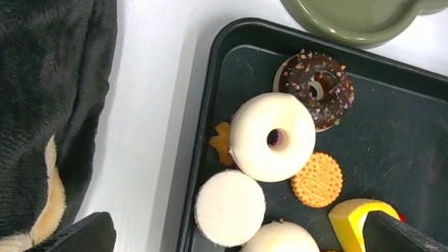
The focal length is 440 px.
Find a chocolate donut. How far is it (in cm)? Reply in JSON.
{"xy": [313, 78], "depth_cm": 37.3}
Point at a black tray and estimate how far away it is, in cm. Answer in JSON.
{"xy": [411, 167], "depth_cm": 42.7}
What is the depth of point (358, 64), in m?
0.398
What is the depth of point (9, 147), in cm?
18.8
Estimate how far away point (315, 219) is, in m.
0.388
